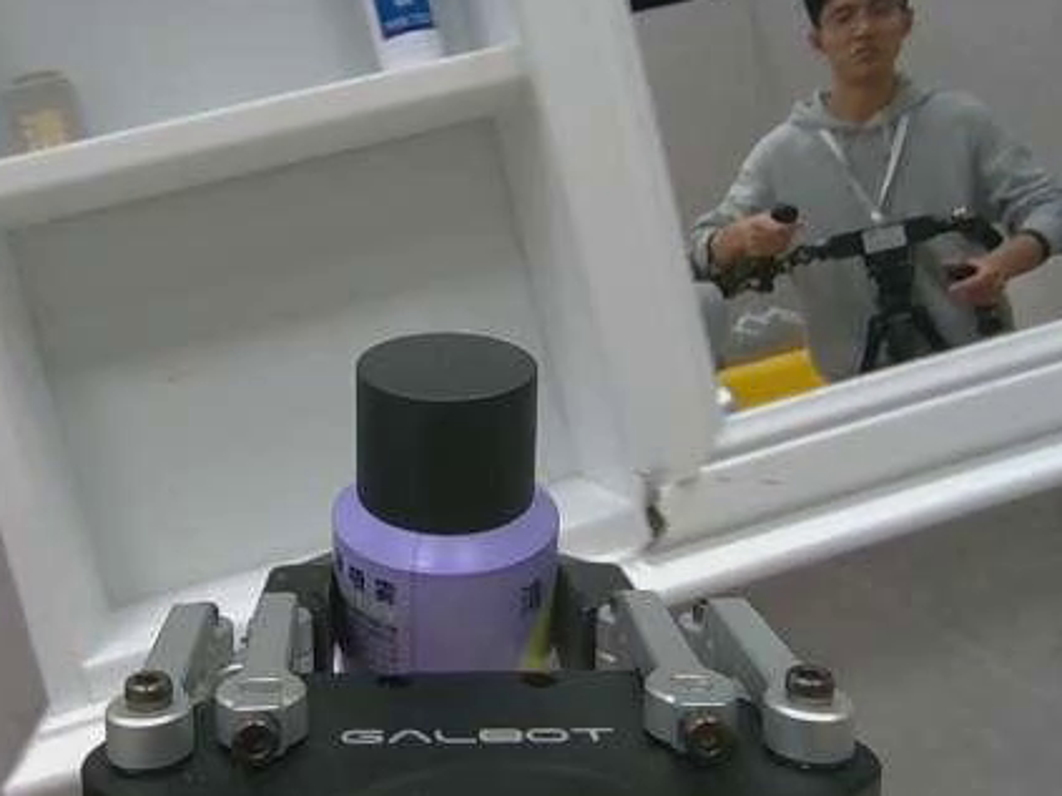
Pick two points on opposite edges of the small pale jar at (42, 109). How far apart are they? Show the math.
Physical span ≈ 3.1 cm
Edge pixels: (7, 117), (76, 103)
Span in pixels = √((76 - 7)² + (117 - 103)²) = 70 px
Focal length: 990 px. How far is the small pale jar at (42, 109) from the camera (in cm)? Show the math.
Distance = focal length · physical span / span in pixels = 990 · 3.1 / 70 = 43.8 cm
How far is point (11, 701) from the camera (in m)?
0.496
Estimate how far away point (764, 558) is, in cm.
41.5
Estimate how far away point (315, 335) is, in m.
0.490
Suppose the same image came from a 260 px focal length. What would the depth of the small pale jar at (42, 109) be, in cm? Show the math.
Distance = focal length · physical span / span in pixels = 260 · 3.1 / 70 = 11.5 cm
